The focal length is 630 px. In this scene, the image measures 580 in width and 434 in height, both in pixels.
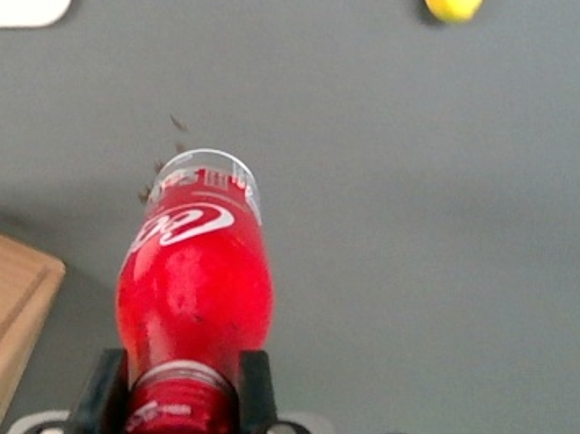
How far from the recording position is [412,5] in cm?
55.5

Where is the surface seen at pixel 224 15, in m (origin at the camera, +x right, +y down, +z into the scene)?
(-0.057, -0.177, 0.540)

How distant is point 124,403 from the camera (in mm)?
142

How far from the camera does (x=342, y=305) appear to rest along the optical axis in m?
0.650

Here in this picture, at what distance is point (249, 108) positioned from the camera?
57.1 centimetres

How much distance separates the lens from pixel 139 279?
7.36 inches

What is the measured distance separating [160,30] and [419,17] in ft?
0.747

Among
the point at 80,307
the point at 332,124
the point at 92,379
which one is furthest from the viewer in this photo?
the point at 80,307

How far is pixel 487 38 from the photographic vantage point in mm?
572

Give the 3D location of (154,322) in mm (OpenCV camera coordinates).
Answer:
(-37, 29, 171)

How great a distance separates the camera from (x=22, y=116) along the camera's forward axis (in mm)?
550

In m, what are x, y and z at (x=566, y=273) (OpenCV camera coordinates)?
(0.270, 0.054, 0.662)

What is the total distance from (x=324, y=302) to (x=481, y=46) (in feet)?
0.931

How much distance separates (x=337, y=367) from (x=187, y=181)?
46.3cm

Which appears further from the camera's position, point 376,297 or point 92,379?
point 376,297

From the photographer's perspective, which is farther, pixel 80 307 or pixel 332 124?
pixel 80 307

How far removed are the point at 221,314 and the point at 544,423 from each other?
647 mm

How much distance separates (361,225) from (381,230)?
2.0cm

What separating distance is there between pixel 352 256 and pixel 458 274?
0.108 metres

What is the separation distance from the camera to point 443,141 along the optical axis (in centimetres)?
60.1

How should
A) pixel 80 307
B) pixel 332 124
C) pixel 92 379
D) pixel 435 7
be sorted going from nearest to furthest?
pixel 92 379
pixel 435 7
pixel 332 124
pixel 80 307

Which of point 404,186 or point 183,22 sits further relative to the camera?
point 404,186

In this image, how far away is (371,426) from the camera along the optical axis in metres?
0.704
